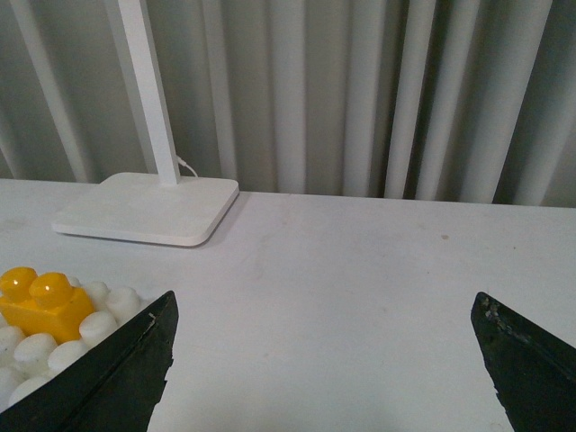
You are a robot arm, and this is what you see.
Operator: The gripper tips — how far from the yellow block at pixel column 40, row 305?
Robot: 243 millimeters
